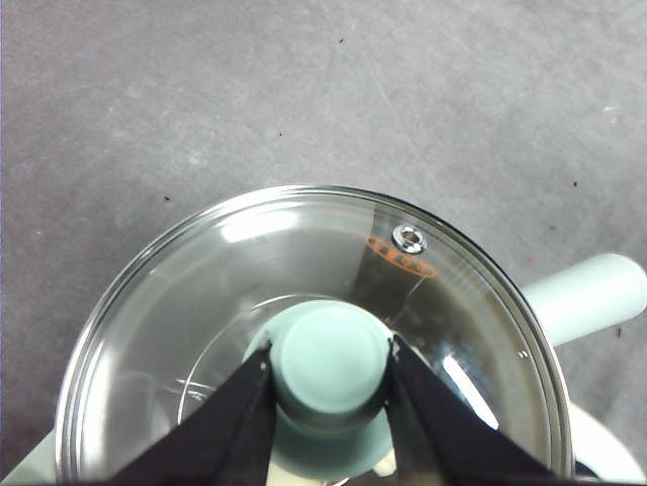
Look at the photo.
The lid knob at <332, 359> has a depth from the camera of 10.7 cm.
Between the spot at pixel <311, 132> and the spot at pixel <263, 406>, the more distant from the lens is the spot at pixel <311, 132>.
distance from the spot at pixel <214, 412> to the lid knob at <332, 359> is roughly 3.1 cm
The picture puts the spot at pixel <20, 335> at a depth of 28.4 cm.
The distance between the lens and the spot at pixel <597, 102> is 43.0 cm.
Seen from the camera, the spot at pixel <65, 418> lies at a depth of 13.9 cm.
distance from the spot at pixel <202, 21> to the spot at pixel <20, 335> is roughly 30.5 cm
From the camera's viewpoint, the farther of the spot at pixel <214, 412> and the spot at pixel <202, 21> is the spot at pixel <202, 21>.
